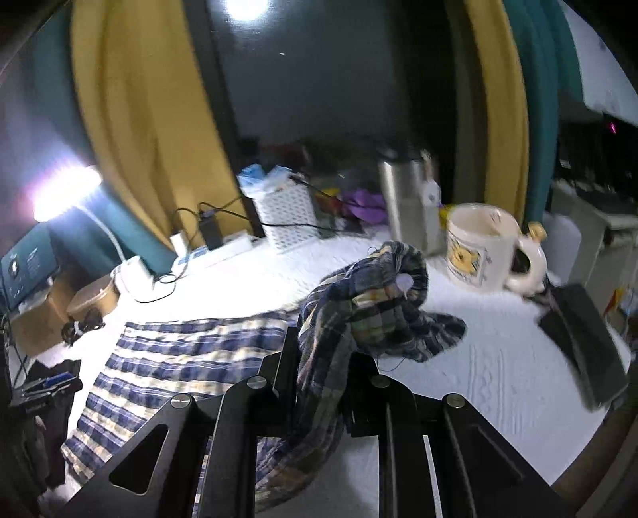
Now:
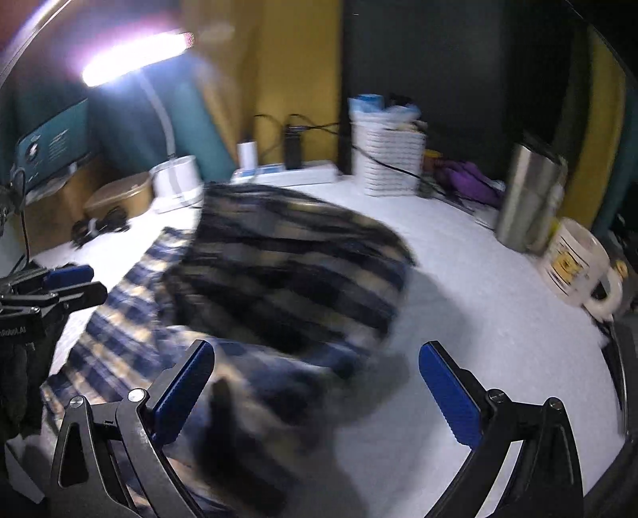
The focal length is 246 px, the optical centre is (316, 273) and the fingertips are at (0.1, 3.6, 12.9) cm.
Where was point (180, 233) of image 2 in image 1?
[137, 326]
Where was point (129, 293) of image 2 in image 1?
[111, 376]
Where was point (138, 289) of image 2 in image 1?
[116, 372]
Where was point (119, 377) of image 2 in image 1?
[110, 431]
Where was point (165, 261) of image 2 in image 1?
[131, 349]
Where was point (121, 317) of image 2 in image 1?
[107, 393]
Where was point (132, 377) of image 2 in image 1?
[118, 429]
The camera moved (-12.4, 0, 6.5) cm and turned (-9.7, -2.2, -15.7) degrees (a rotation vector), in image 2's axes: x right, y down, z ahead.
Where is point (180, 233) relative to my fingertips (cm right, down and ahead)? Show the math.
In image 1: (137, 326)
Lens distortion: too large to triangulate
Estimated depth ≈ 28.9 cm
Right of the camera ≈ -18.1 cm
Down from the camera ≈ -5.3 cm
Offset = (right, down, depth) - fingertips = (-18.1, -5.3, 28.9) - (0.1, 3.6, 12.9) = (-18.2, -8.9, 16.0) cm
Would the fingertips close on that exact spot? no
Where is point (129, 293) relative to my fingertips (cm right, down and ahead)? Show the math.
In image 1: (111, 376)
Lens distortion: too large to triangulate
Estimated depth ≈ 22.4 cm
Right of the camera ≈ -21.6 cm
Down from the camera ≈ 2.3 cm
Offset = (right, down, depth) - fingertips = (-21.6, 2.3, 22.4) - (0.1, 3.6, 12.9) = (-21.7, -1.3, 9.5) cm
Would the fingertips close on that exact spot? no
